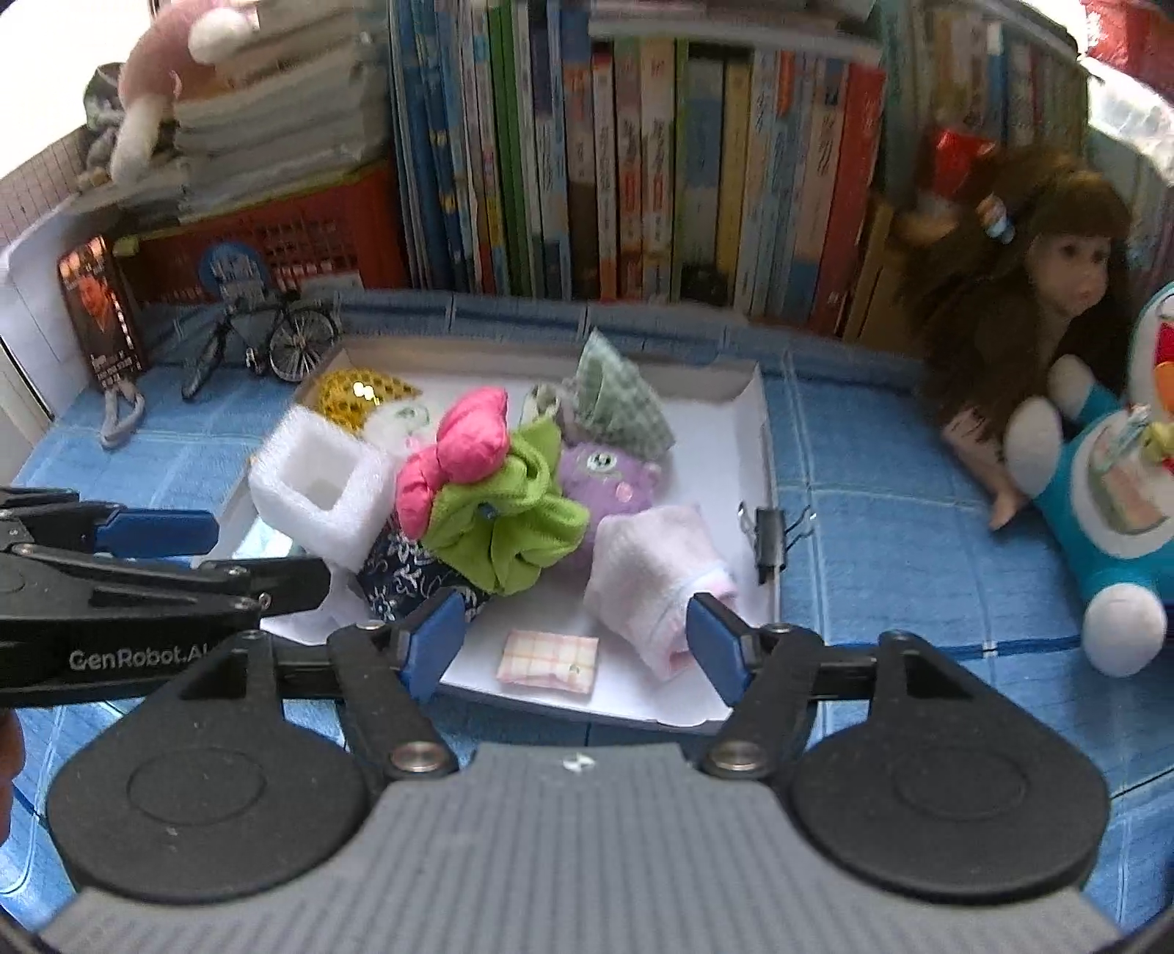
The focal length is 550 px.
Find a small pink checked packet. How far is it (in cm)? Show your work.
Location: (547, 657)
Opposite edges: (503, 654), (596, 668)
Size in pixels = √((596 - 503)² + (668 - 654)²) = 94 px
Actual size ≈ 4.3 cm
Distance from the camera = focal length · actual size / size in pixels = 550 · 4.3 / 94 = 25.2 cm
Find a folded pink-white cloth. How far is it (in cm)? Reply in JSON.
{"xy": [652, 573], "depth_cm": 21.2}
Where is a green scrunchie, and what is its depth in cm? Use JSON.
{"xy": [513, 521], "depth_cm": 22.8}
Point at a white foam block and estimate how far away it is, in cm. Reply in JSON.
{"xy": [316, 492], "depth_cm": 22.0}
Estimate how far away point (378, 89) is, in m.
0.301
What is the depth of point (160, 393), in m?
0.404
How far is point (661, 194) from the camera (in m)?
0.383
